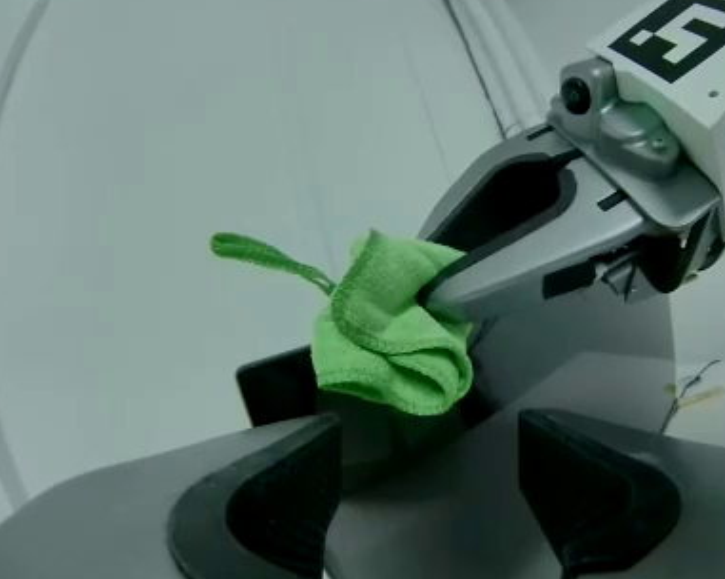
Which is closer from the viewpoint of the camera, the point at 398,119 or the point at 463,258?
the point at 463,258

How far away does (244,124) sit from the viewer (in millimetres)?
380

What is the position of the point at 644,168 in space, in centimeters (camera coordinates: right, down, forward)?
(12.6, -5.6, 8.6)

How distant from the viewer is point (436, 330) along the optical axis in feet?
0.405

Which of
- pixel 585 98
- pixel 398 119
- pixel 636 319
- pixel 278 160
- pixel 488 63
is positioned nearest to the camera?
pixel 585 98

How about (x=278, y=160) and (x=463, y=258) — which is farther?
(x=278, y=160)

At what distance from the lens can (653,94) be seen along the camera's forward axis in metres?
0.072

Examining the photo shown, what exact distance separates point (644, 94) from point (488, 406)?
0.194 meters

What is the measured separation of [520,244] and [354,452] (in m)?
0.126

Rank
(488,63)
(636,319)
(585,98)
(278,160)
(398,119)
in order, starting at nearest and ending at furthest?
(585,98) → (636,319) → (278,160) → (398,119) → (488,63)

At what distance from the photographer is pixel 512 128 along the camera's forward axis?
0.591m

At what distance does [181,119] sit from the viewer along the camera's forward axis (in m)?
0.345

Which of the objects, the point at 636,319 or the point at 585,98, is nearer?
the point at 585,98

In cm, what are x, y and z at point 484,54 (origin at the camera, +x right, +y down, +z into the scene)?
(30.2, -64.6, 59.5)

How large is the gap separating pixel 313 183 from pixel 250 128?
12.4cm

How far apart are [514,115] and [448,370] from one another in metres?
0.725

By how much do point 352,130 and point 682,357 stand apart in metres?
1.124

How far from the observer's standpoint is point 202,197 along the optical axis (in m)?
0.349

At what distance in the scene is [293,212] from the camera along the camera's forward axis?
0.395m

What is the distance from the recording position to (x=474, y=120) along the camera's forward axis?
59.3 centimetres

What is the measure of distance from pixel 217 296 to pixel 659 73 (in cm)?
42.6

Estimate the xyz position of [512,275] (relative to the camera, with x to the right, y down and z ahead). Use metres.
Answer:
(0.066, -0.006, 0.115)

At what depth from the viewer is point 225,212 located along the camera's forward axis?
358 mm
